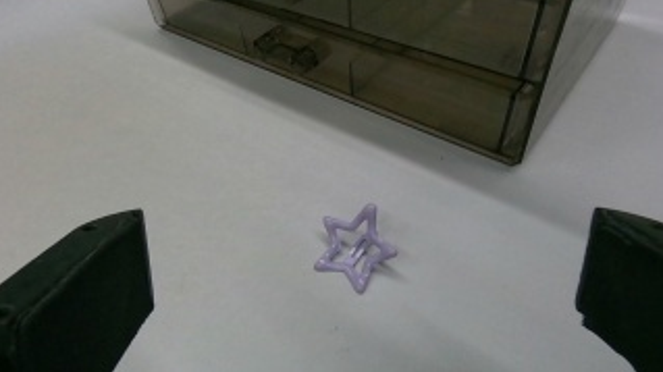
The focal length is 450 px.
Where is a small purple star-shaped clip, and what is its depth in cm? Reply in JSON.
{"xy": [370, 250], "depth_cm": 16.0}
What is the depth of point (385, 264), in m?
0.155
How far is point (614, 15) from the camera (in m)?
0.220
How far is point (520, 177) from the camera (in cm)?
17.4
